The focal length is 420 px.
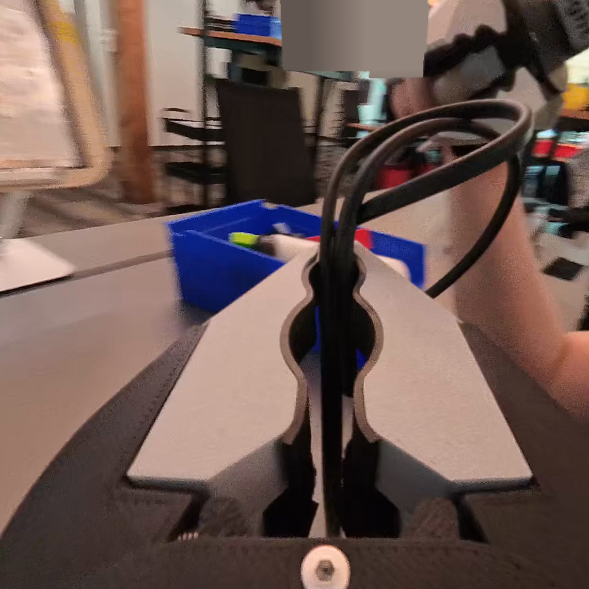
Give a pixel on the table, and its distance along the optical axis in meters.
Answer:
(4, 351), 0.437 meters

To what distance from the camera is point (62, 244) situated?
68.2 centimetres

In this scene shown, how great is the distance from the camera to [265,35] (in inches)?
89.93

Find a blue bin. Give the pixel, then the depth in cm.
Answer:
[218, 270], 50.3 cm

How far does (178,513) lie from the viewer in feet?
0.208

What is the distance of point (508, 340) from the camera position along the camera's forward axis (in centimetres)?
33.4

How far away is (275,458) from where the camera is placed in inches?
2.79

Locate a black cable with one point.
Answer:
[422, 120]

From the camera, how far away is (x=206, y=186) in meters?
2.346

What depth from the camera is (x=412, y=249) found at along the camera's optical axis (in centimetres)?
58.0

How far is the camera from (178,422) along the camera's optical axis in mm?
77

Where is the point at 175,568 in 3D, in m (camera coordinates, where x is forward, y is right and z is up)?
(0.054, -0.014, -0.033)

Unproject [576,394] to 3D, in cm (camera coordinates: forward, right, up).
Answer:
(33.4, 24.5, -8.6)
